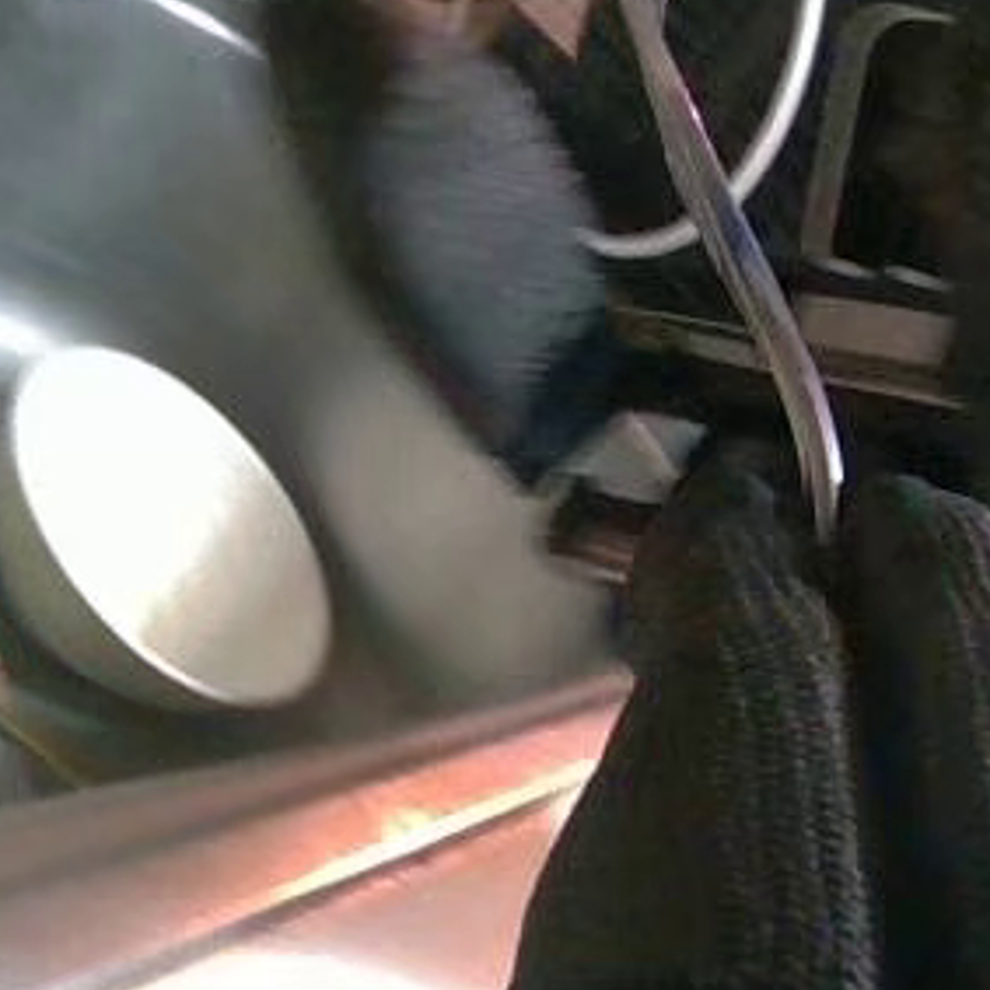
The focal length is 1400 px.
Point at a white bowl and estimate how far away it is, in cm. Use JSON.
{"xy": [152, 543], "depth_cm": 57.0}
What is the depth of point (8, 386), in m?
0.581
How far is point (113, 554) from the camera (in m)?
0.558
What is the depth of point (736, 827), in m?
0.062
